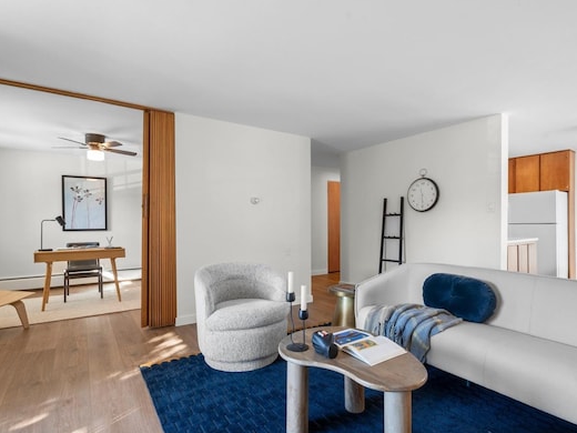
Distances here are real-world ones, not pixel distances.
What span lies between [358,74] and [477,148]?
2142 millimetres

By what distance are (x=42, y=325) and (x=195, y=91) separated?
10.0 feet

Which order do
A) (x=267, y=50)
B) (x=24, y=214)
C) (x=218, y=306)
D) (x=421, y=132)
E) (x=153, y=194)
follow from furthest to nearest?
1. (x=24, y=214)
2. (x=421, y=132)
3. (x=153, y=194)
4. (x=218, y=306)
5. (x=267, y=50)

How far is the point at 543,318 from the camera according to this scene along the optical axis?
2.08 metres

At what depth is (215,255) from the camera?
3.96 meters

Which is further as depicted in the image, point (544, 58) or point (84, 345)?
point (84, 345)

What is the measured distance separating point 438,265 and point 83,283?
227 inches

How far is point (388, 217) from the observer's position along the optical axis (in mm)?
5085

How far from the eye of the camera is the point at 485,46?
86.1 inches

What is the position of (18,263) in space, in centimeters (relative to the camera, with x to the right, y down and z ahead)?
(-449, 79, 557)

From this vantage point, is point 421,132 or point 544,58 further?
point 421,132

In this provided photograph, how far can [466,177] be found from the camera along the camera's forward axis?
4.02 meters

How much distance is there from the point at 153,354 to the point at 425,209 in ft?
12.3

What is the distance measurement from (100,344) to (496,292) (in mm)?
3456

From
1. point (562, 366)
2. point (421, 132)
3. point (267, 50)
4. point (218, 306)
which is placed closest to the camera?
point (562, 366)

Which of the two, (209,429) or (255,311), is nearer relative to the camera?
(209,429)

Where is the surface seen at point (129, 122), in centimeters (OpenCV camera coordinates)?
(-200, -119, 417)

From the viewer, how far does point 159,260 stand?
355 cm

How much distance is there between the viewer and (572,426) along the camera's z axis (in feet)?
5.75

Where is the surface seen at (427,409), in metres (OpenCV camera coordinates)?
(0.85, 1.17, 1.93)

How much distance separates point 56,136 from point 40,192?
1.52 m

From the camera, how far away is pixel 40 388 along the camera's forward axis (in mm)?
2298

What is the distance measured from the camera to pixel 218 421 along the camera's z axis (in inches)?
73.8
